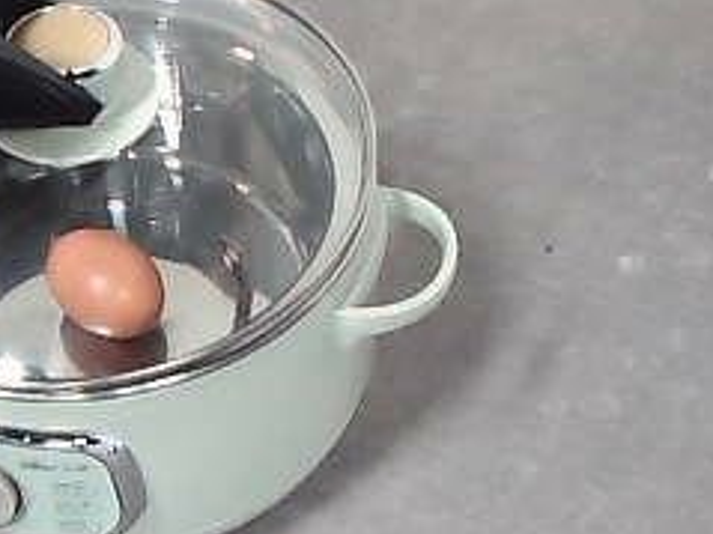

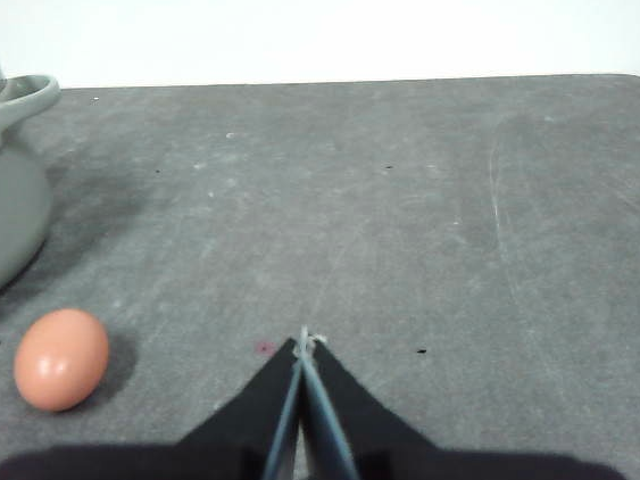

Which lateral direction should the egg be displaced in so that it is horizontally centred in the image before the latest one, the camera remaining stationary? Right
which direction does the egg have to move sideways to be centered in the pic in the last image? Right
